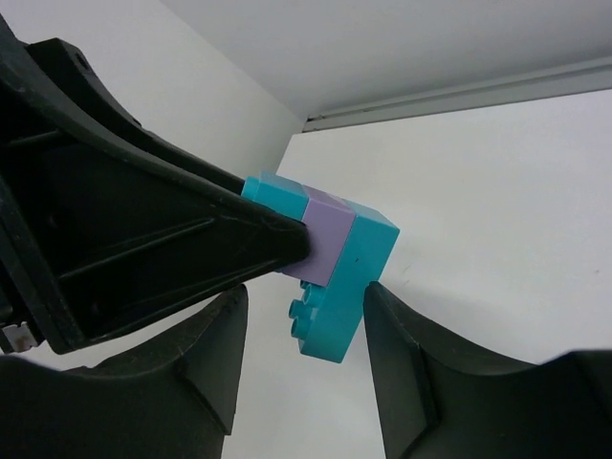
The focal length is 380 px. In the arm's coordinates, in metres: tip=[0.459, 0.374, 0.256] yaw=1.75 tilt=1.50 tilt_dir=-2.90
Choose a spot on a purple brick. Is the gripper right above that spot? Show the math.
Purple brick: pixel (328, 217)
Going straight down, the gripper lands at: (305, 291)
Gap right in the image ≈ 0.023 m
Gap up in the image ≈ 0.018 m
Image right, in the arm's axes = (cos(yaw), sin(yaw)) = (cos(1.75), sin(1.75)) = (-0.178, 0.984)
Image up, in the arm's axes = (-sin(yaw), cos(yaw)) = (-0.984, -0.178)
Move = gap right × image right + gap up × image up = 0.023 × (-0.178, 0.984) + 0.018 × (-0.984, -0.178) = (-0.022, 0.019) m
Target = tip + move = (0.459, 0.374) + (-0.022, 0.019) = (0.437, 0.393) m
Distance to move = √((-0.022)² + 0.019²) = 0.029 m
Lined up (within 0.02 m)? 0.029 ≥ 0.02, so no
